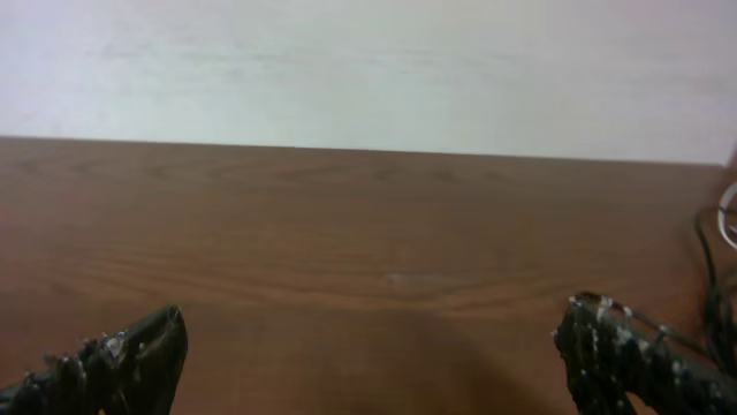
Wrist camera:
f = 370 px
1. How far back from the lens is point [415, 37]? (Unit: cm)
53.5 cm
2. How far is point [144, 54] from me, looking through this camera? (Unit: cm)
56.4 cm
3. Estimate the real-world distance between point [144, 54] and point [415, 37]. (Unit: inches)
16.1 in
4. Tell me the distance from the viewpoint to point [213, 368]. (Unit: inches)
10.8 in
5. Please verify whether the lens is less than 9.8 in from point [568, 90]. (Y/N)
N
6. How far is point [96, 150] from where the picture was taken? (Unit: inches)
23.8 in
